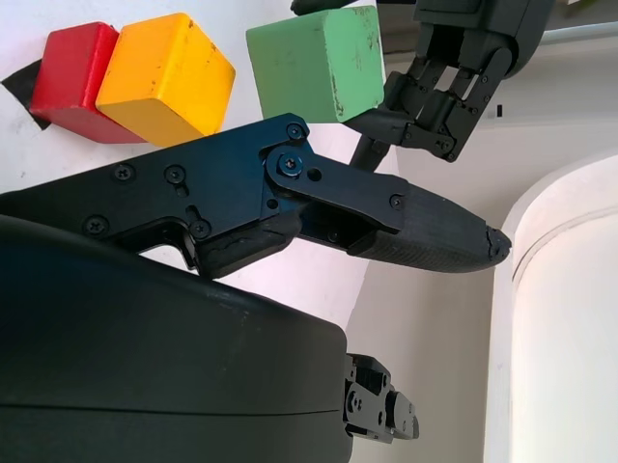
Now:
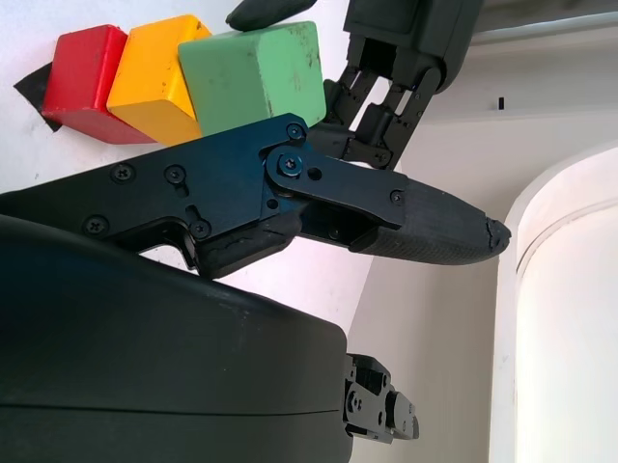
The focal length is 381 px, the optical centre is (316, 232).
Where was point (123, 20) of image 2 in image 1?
[114, 19]
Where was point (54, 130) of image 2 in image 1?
[42, 128]
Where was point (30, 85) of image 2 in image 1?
[18, 82]
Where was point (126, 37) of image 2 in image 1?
[118, 35]
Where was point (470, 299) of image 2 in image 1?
[467, 305]
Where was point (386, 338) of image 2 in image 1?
[382, 343]
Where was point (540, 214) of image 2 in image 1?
[537, 221]
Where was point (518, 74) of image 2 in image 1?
[517, 81]
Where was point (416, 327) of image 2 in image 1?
[412, 333]
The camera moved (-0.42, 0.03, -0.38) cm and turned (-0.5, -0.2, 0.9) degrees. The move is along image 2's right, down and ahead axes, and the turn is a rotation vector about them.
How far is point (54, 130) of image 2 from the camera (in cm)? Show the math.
Match in image 1: (42, 128)
Lens distortion: small
With the camera's turn undone = (42, 128) rotated by (0.5, 0.2, -0.9) degrees = (42, 129)
Disparity in x = 42 - 54 = -12 px
Pixels from centre = 42 - 316 = -274 px
Depth = (focal length * move right - pixels from centre * move ahead) / disparity = (381 * (-0.42) - (-274) * (-0.38)) / (-12) = (-160.02 - 104.12) / (-12) = -264.14 / (-12) = 22.0 cm
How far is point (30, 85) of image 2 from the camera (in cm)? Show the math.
Match in image 1: (18, 82)
Lens distortion: small
With the camera's turn undone = (18, 82) rotated by (0.5, 0.2, -0.9) degrees = (17, 83)
Disparity in x = 17 - 30 = -13 px
Pixels from centre = 17 - 316 = -299 px
Depth = (focal length * move right - pixels from centre * move ahead) / disparity = (381 * (-0.42) - (-299) * (-0.38)) / (-13) = (-160.02 - 113.62) / (-13) = -273.64 / (-13) = 21.0 cm
